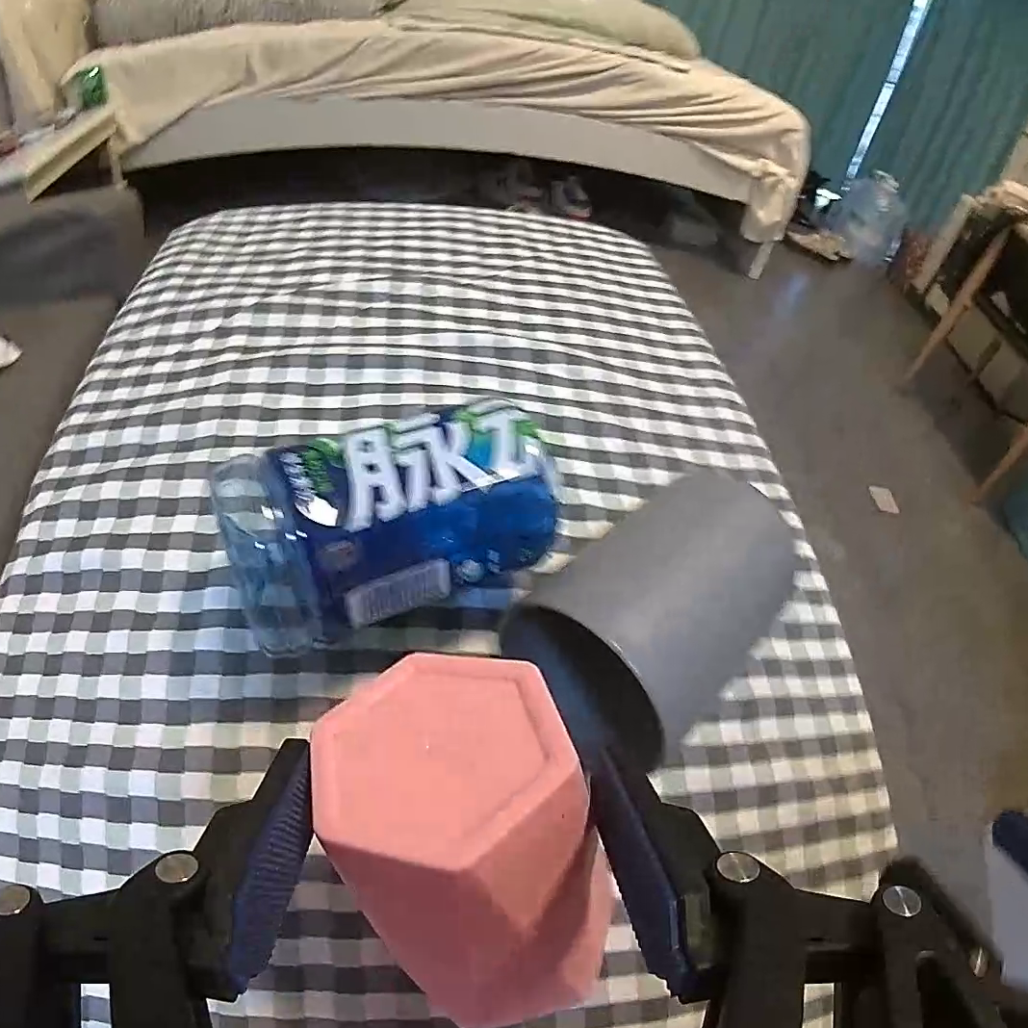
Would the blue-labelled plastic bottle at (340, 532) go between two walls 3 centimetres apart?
no

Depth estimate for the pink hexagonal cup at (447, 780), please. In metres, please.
0.101 metres

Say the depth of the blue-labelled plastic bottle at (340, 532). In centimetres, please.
16.7 centimetres

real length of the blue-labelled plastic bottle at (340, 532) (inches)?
4.2 inches

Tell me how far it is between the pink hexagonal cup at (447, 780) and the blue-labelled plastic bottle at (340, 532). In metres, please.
0.090 metres

